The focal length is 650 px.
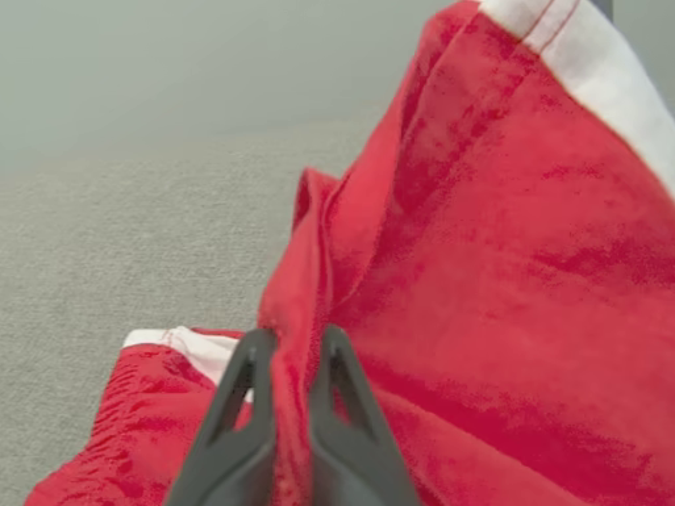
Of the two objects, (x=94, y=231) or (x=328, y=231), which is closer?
(x=328, y=231)

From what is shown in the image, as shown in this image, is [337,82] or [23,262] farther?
[337,82]

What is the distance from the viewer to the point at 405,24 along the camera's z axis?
658mm

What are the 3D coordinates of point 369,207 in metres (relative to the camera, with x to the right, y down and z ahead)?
(0.006, -0.009, 0.125)

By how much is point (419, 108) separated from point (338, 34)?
58.2 centimetres

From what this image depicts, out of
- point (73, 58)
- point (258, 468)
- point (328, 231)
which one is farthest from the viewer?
point (73, 58)

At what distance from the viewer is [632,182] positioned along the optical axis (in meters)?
0.144

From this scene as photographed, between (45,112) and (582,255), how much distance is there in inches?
35.87

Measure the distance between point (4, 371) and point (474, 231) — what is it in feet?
0.821

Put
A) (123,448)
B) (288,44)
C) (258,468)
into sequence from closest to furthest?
(258,468) → (123,448) → (288,44)

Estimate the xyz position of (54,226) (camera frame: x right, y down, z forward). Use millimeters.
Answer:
(-183, -18, 407)

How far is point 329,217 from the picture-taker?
12.6cm

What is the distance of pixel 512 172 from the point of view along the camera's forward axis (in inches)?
5.73

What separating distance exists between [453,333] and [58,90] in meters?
0.869

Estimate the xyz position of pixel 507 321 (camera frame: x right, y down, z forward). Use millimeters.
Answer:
(34, 14, 135)

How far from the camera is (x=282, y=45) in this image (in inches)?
28.20

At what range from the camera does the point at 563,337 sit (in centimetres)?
13.5

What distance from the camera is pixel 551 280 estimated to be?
14.1 centimetres

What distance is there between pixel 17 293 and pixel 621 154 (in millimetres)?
316

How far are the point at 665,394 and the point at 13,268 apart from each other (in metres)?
0.355

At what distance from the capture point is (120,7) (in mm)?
744

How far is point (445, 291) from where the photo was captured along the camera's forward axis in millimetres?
136

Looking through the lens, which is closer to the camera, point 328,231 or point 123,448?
point 328,231
